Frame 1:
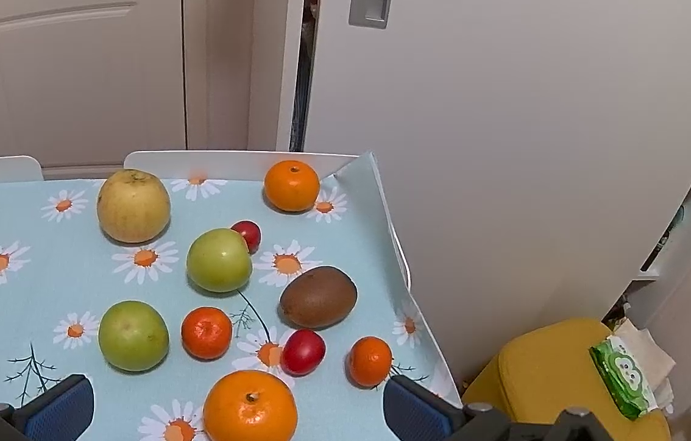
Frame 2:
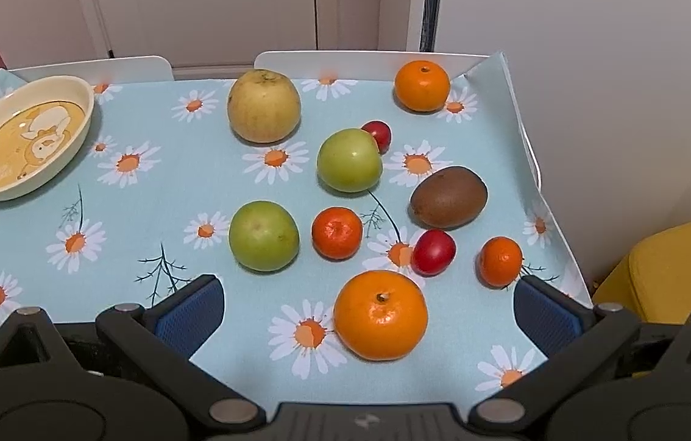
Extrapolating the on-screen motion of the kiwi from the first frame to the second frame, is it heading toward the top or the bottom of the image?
the top

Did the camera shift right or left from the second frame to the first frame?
right

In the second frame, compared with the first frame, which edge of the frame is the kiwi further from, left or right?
left

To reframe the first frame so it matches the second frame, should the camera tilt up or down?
down

